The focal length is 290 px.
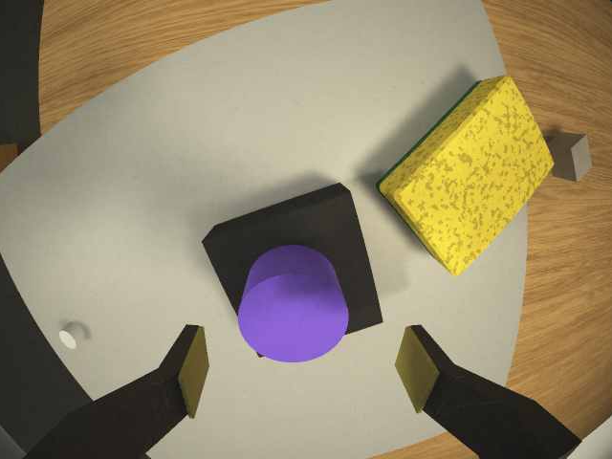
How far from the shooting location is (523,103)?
0.127 metres

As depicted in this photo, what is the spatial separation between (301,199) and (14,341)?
8.075 ft

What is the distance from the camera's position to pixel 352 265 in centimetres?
15.3

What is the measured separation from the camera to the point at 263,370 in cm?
21.2

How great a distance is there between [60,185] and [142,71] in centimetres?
10.6

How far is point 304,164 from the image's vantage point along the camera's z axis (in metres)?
0.166

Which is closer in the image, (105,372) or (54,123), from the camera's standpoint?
(54,123)

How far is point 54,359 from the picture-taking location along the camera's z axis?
1.225 meters

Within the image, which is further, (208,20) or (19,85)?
(19,85)

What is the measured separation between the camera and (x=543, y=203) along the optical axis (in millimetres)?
185

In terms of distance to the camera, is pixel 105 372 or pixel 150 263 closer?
pixel 150 263

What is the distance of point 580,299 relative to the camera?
226 millimetres

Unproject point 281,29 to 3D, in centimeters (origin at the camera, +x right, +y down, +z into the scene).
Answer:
(-1.2, -11.7, 14.0)

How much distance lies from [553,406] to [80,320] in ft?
2.249

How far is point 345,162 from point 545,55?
0.666 feet

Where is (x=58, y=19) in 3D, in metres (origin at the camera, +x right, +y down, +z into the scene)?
(-0.181, -0.161, 0.116)

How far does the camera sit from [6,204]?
154 millimetres
